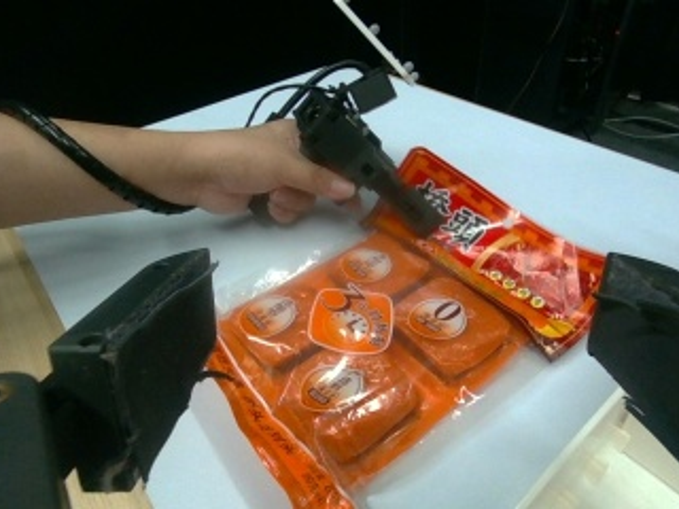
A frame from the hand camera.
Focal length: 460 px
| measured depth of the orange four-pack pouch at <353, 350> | 0.264 metres. |
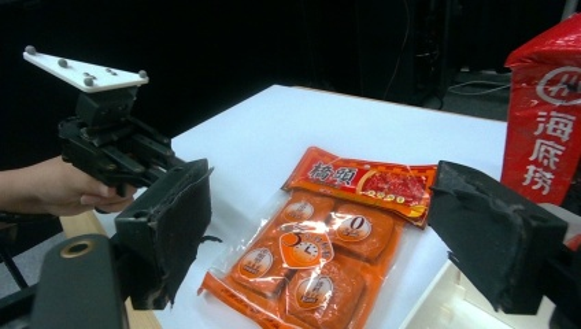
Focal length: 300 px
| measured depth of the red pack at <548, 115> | 0.185 metres. |
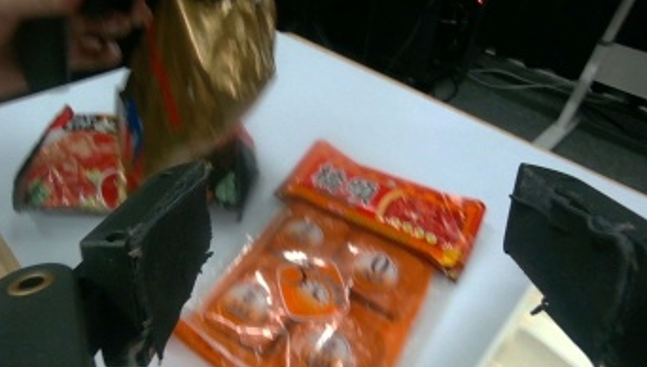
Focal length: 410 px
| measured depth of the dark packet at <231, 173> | 0.395 metres. |
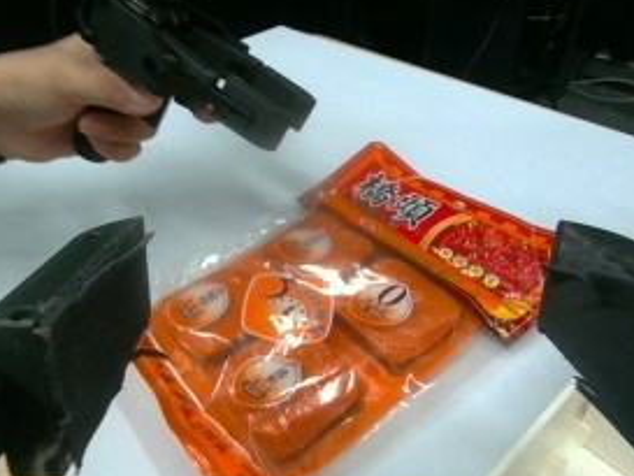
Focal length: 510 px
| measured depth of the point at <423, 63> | 1.625 metres. |
